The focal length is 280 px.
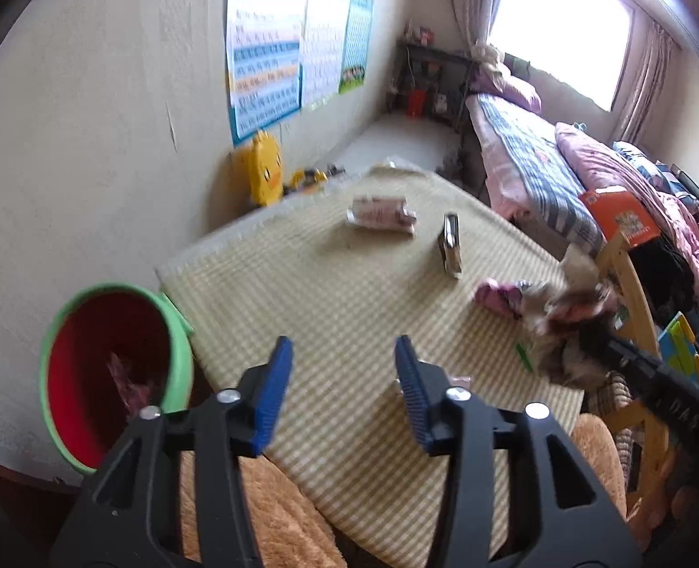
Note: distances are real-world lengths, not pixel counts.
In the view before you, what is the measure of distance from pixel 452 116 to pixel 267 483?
8.943ft

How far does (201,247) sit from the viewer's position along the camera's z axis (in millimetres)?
348

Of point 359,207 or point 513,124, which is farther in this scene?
point 513,124

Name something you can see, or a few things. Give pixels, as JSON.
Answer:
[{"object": "green bin", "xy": [115, 377]}]

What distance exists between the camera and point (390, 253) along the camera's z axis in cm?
37.9

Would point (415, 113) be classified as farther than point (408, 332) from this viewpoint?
Yes

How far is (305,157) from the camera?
111.2 cm

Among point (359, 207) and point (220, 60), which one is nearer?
point (359, 207)

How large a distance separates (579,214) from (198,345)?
0.783 m

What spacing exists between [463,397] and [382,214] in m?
0.345

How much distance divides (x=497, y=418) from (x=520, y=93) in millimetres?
2475

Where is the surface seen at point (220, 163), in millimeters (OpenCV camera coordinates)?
(-344, -321, 631)

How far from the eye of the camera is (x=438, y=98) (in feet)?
6.545

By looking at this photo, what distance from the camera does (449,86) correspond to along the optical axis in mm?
1977

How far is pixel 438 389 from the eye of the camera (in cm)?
7.9

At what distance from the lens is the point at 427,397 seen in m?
0.075

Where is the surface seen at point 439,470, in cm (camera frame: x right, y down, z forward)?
(8.6, 18.0, 21.1)

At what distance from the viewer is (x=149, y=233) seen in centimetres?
48.5
